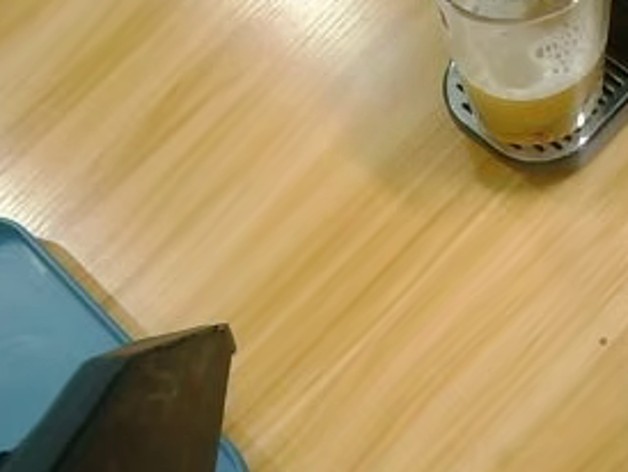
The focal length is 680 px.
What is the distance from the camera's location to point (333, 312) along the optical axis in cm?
35.0

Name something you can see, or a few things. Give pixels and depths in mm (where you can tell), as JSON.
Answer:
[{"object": "glass", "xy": [521, 12]}, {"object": "little amber coffee", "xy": [532, 111], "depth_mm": 296}]

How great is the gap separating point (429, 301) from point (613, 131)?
0.402ft

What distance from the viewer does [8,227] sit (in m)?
0.430

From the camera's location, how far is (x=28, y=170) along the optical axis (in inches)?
17.77

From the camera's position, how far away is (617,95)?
31.5 cm

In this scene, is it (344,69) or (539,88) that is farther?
(344,69)

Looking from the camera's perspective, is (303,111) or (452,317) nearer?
(452,317)

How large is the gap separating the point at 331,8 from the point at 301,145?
0.086m

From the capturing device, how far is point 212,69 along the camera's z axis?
0.437 meters

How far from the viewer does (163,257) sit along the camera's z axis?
1.303ft

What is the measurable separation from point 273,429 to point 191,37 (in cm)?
23.8

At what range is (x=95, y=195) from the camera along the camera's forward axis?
16.88 inches

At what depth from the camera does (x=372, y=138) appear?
383 mm

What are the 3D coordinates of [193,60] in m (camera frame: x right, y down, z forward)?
(-0.064, -0.096, 0.444)

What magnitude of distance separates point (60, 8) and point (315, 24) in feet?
0.543

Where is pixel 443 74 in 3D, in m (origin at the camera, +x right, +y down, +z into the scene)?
(0.070, -0.086, 0.384)
